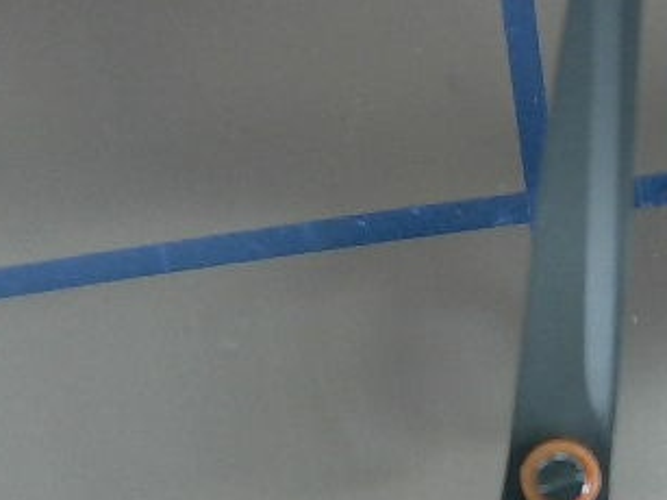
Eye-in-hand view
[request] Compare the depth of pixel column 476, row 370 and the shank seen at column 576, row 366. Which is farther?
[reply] pixel column 476, row 370
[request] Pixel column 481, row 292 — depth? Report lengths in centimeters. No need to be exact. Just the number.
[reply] 32
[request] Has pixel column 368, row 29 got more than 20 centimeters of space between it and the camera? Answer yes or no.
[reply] yes
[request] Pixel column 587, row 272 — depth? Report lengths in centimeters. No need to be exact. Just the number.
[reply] 13
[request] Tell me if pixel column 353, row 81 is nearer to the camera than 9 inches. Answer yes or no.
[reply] no
